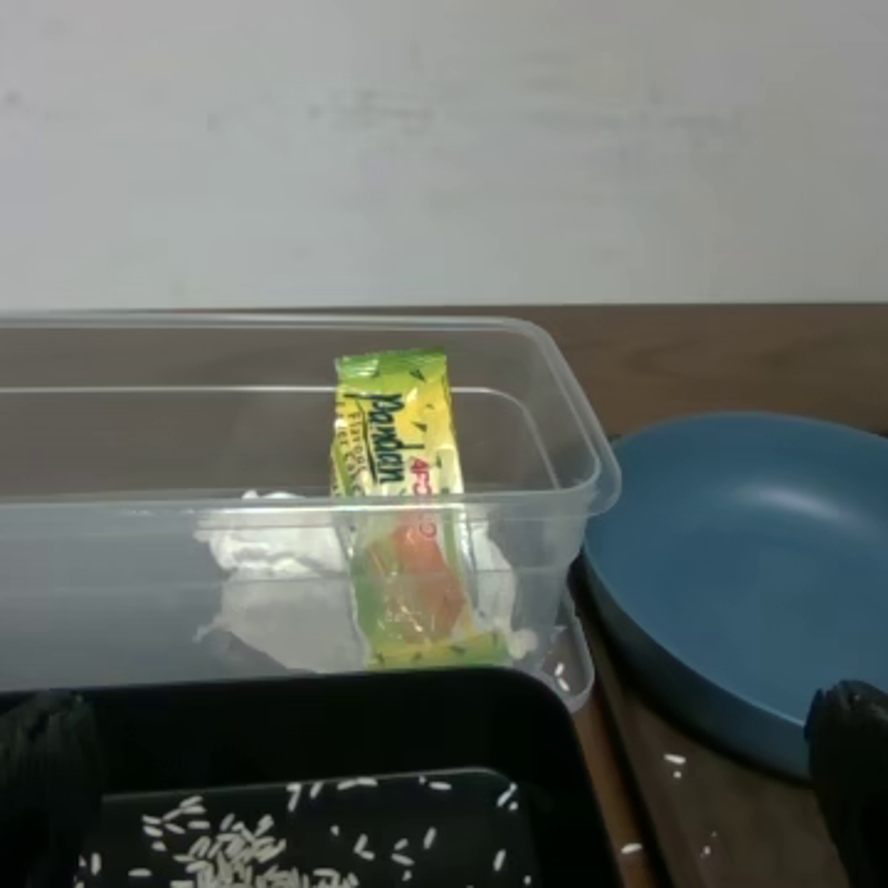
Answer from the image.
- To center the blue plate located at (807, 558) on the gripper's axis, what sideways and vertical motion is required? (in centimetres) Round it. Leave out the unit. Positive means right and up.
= [+17, -14]
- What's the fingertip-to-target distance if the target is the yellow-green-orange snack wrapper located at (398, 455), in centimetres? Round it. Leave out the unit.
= 22
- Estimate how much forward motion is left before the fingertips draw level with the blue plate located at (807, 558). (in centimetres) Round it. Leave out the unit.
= 24
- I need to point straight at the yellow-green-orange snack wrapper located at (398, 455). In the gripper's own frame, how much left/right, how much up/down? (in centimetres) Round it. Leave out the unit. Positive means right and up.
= [-2, -7]
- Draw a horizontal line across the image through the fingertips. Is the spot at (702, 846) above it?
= no
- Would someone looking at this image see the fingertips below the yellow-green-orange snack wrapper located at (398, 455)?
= yes
